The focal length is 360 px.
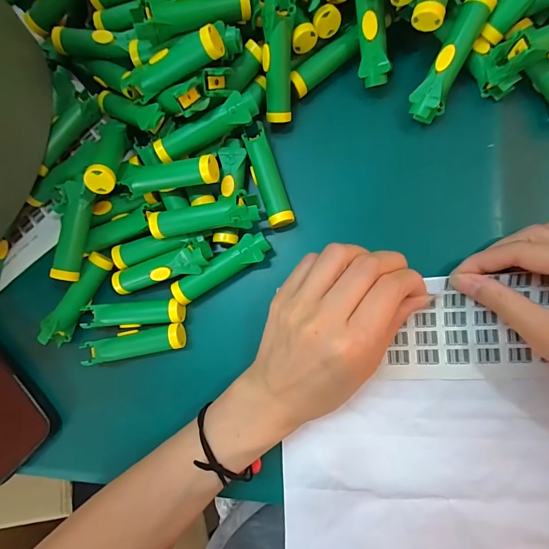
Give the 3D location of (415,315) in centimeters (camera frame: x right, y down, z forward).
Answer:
(10.1, 2.9, 25.8)

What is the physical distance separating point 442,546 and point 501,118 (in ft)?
1.017

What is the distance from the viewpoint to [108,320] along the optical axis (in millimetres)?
282

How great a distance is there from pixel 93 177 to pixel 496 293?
0.274 meters

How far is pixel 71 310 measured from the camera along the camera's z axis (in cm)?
28.8

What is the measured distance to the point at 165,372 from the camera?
29.2 centimetres

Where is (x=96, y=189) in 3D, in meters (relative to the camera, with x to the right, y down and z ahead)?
(-0.124, -0.059, 0.251)

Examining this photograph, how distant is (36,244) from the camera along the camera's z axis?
1.034ft

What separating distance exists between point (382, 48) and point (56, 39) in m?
0.251

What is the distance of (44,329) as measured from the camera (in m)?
0.285

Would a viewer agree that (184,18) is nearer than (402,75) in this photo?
Yes

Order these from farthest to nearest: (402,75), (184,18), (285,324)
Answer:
1. (402,75)
2. (184,18)
3. (285,324)

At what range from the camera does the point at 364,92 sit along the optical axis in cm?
28.6

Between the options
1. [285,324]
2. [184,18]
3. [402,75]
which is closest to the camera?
[285,324]

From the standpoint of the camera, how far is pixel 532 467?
0.774ft

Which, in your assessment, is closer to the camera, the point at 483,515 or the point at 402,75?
the point at 483,515

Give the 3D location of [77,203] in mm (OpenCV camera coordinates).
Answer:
(-149, -54, 273)

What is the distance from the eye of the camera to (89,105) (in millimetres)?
294

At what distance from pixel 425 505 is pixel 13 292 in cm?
37.3

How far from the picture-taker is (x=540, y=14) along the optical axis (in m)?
0.252

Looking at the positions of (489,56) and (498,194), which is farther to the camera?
(498,194)

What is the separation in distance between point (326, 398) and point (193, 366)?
11.9 cm
